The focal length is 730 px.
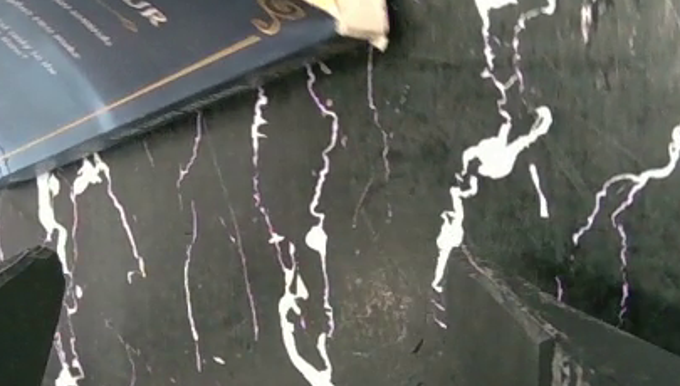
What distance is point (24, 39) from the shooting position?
208mm

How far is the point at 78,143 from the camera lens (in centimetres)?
23.9

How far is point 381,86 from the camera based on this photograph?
0.595 feet

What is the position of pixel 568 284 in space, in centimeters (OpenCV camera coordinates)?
(4.7, 1.9, 15.6)

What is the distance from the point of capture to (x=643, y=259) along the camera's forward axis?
0.146 meters

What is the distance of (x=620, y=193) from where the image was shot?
148 millimetres

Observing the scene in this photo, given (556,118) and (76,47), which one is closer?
(556,118)

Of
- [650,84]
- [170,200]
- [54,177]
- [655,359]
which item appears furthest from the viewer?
[54,177]

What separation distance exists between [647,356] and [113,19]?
0.153m

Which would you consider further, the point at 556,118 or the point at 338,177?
the point at 338,177

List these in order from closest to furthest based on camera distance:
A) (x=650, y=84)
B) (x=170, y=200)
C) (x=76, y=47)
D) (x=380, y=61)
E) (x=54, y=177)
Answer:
1. (x=650, y=84)
2. (x=380, y=61)
3. (x=76, y=47)
4. (x=170, y=200)
5. (x=54, y=177)

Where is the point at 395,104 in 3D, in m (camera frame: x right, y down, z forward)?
(0.013, -0.022, 0.179)

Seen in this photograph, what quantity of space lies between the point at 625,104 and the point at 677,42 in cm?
1.4

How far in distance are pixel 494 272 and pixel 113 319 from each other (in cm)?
17.5

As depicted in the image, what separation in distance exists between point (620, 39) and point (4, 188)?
0.824ft

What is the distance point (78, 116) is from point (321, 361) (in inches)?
4.30

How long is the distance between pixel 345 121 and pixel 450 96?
3.1cm

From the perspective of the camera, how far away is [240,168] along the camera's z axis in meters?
0.214

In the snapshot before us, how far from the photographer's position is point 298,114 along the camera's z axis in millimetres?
199

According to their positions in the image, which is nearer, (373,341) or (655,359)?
(655,359)

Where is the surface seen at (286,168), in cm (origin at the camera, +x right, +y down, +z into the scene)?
(-1.5, -0.7, 20.3)

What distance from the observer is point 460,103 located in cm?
16.8

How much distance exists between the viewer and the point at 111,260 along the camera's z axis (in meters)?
0.259
